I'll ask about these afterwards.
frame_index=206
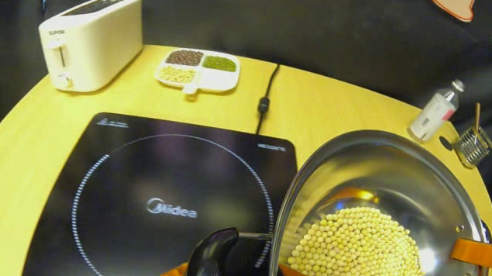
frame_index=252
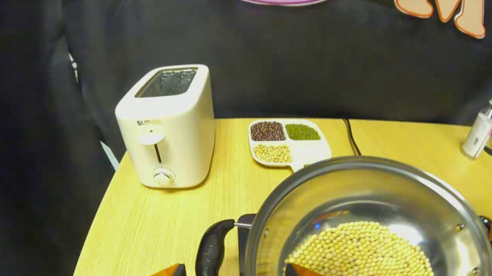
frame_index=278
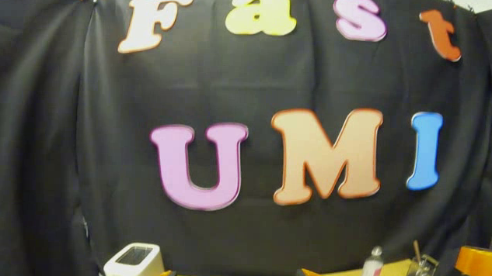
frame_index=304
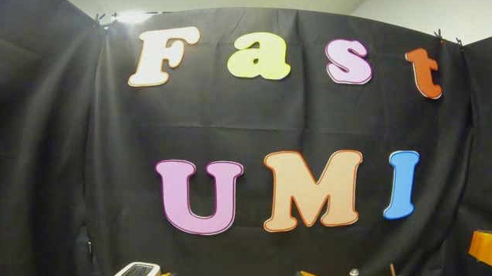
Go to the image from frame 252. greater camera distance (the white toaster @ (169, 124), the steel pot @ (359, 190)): The white toaster
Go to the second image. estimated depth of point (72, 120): 488 millimetres
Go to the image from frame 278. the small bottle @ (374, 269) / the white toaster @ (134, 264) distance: 682 millimetres
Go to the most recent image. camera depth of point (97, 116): 868 millimetres
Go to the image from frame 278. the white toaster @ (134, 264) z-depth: 557 millimetres
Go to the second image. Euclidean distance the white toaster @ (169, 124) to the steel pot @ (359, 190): 249 millimetres
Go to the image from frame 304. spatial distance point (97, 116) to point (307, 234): 943 millimetres
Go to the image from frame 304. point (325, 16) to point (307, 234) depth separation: 145 millimetres
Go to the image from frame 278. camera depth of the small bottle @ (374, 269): 534 millimetres
